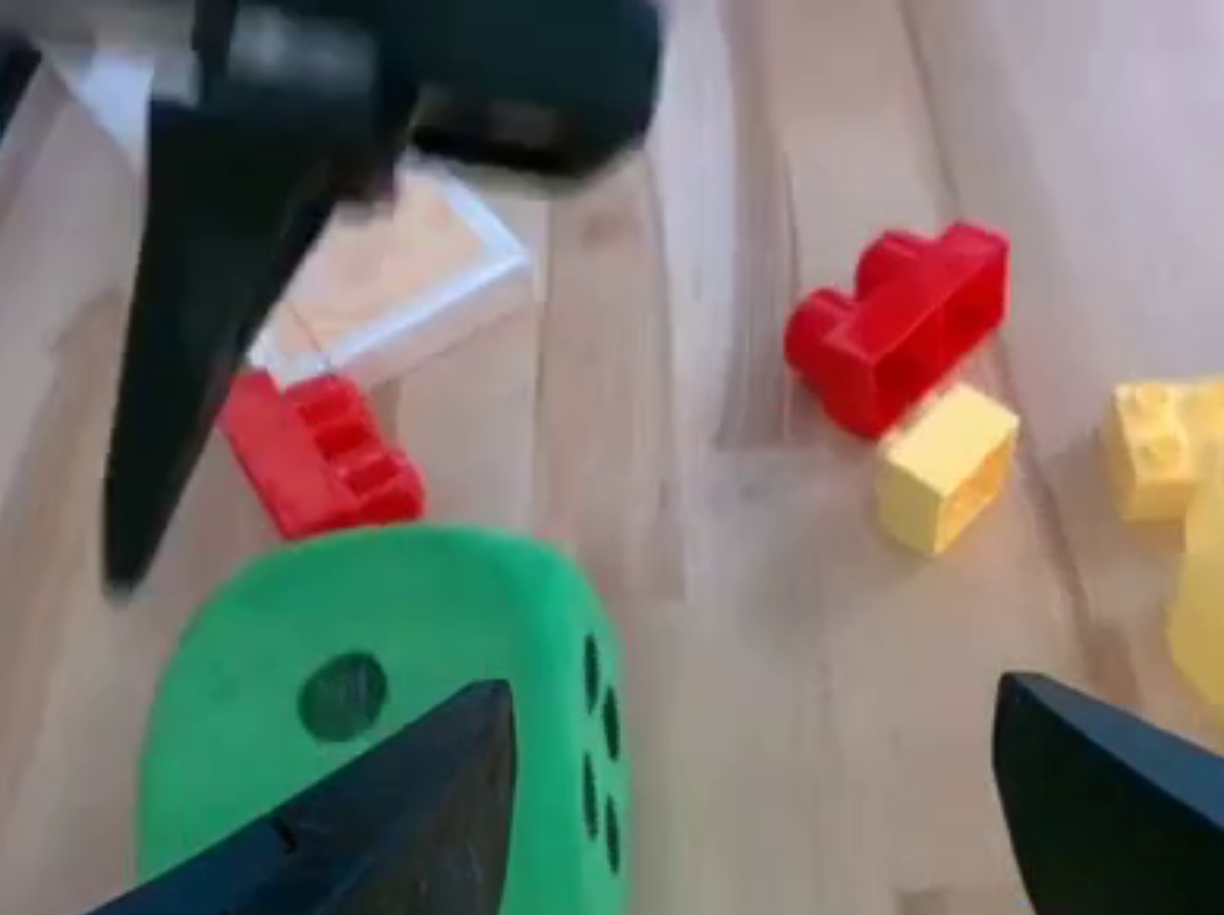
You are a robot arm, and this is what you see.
1. Scanning the photo bottom row first and moving up, which gets encountered later, the yellow block at pixel (945, 454) or the green die at pixel (385, 614)?
the yellow block
2. Suppose the green die at pixel (385, 614) stays put and the yellow block at pixel (945, 454) is blown away from it. Would the yellow block at pixel (945, 454) drift to the right in the photo?
yes
3. Imagine wiping the image blank with a sideways stroke beginning at the right border. Does the green die at pixel (385, 614) vanish ahead of the centre point?
no
4. Which way, right or left, should you tell someone standing behind the camera and facing the same way to turn so the yellow block at pixel (945, 454) is straight ahead?
right
